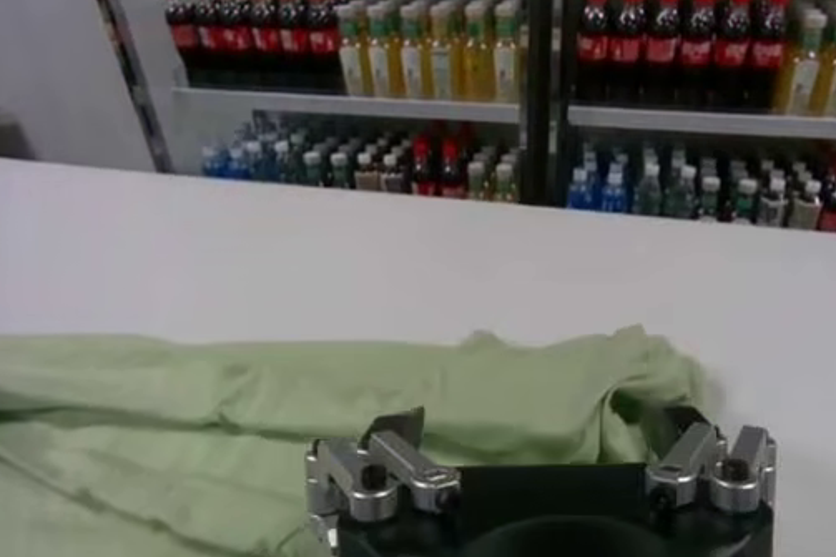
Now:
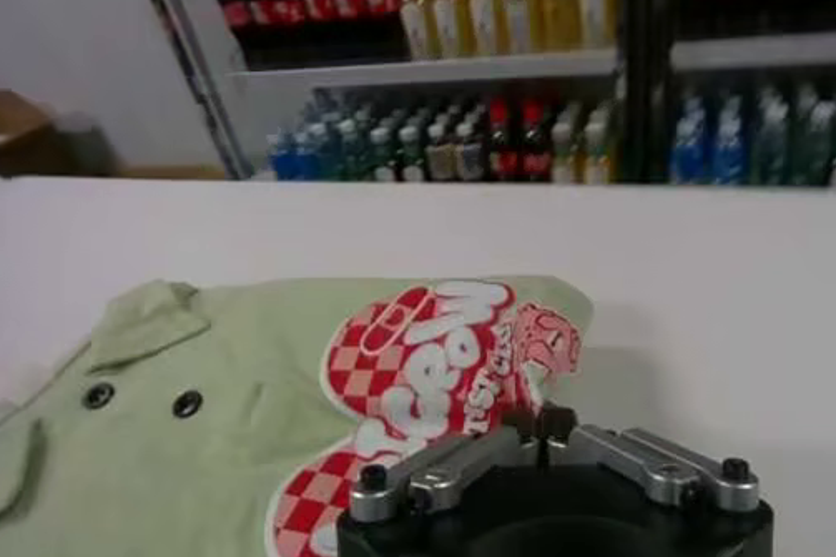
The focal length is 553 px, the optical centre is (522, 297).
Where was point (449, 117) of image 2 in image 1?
[377, 148]
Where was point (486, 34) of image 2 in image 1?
[413, 79]
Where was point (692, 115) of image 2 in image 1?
[586, 165]
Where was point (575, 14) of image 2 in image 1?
[491, 71]
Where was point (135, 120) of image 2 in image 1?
[62, 121]
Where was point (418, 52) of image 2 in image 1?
[352, 88]
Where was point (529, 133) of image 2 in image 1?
[447, 168]
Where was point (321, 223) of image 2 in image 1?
[247, 210]
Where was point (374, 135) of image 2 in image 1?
[307, 157]
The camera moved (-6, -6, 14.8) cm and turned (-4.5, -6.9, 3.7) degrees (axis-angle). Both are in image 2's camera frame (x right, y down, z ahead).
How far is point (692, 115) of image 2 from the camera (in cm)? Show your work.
Match in image 1: (586, 165)
Lens distortion: small
With the camera's turn undone = (586, 165) rotated by (4.5, 6.9, -3.7) degrees = (646, 109)
Disparity in x = 646 - 692 = -46 px
Pixels from centre = 646 - 522 = 124 px
Depth = (focal length × move right - pixels from centre × move ahead) / disparity = (553 × (-6) - 124 × 14.8) / (-46) = (-3318 - 1835.2) / (-46) = -5153.2 / (-46) = 112.0 cm
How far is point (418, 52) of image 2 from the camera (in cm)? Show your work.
Match in image 1: (352, 88)
Lens distortion: small
With the camera's turn undone = (352, 88) rotated by (4.5, 6.9, -3.7) degrees = (404, 54)
Disparity in x = 404 - 418 = -14 px
Pixels from centre = 404 - 522 = -118 px
Depth = (focal length × move right - pixels from centre × move ahead) / disparity = (553 × (-6) - (-118) × 14.8) / (-14) = (-3318 - (-1746.4)) / (-14) = -1571.6 / (-14) = 112.3 cm
